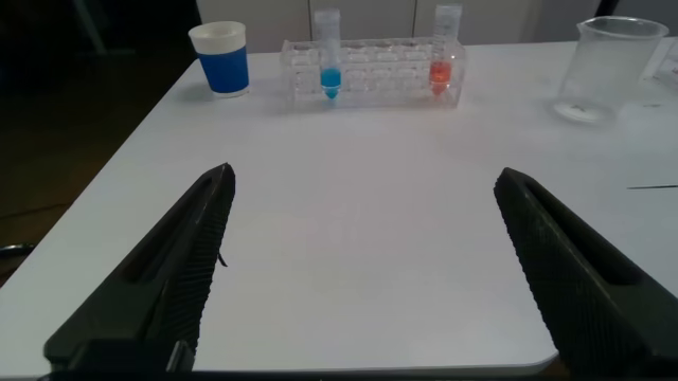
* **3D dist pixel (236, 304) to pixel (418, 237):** 15.8 centimeters
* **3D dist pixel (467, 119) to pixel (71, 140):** 225.4 centimeters
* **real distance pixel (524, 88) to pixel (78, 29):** 372.9 centimeters
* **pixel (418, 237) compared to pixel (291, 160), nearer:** pixel (418, 237)
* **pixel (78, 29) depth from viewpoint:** 296.6 centimeters
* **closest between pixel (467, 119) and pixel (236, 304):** pixel (236, 304)
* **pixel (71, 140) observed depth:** 194.3 centimeters
